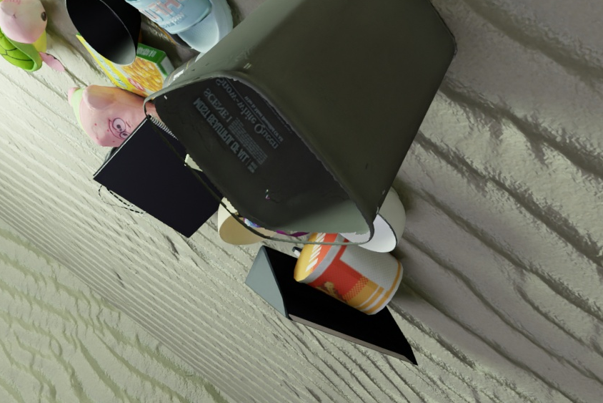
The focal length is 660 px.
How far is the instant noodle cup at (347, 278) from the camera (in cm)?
98.6
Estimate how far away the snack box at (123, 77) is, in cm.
100.8
